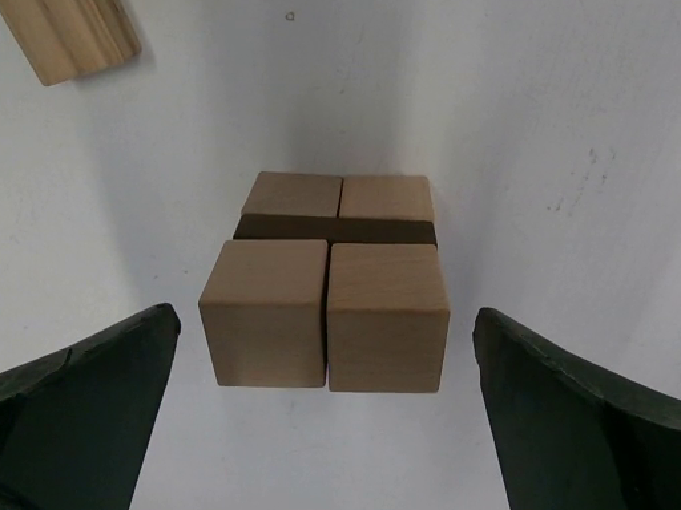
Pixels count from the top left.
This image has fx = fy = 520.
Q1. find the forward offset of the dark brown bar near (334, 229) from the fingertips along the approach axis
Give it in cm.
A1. 2.4 cm.

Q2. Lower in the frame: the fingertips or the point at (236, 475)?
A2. In the frame, the point at (236, 475) appears lower than the fingertips.

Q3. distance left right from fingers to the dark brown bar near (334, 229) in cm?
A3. Estimate: 0.3 cm right.

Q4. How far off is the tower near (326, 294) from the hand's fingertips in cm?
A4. Distance is 1.6 cm.

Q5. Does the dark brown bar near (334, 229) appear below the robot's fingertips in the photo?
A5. No.

